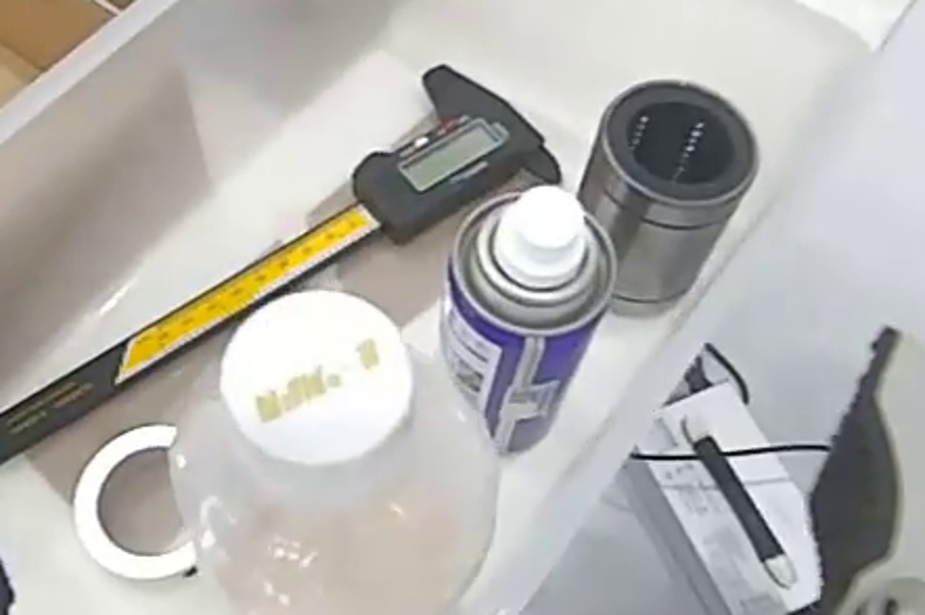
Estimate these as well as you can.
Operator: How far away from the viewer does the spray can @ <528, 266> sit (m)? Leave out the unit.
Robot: 0.25
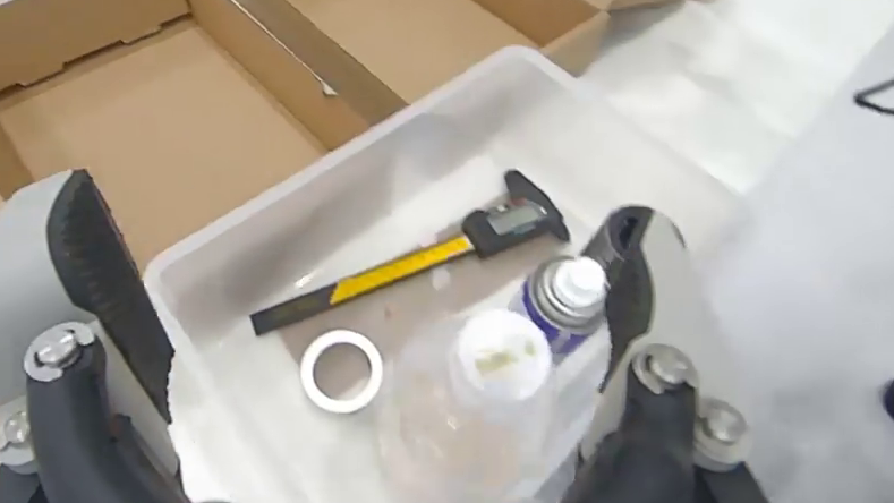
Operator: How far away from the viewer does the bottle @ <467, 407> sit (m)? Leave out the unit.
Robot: 0.17
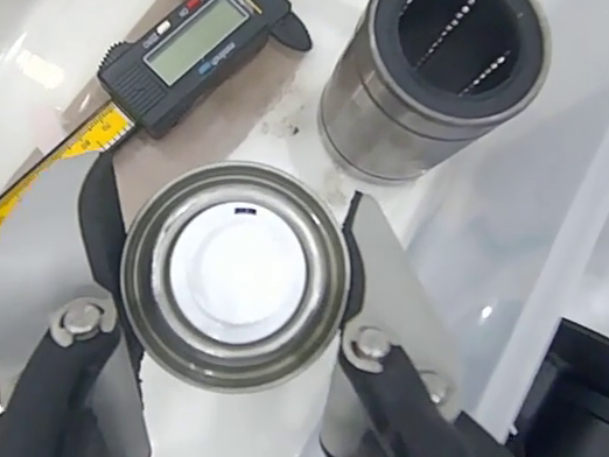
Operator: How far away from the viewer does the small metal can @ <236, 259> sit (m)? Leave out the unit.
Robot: 0.11
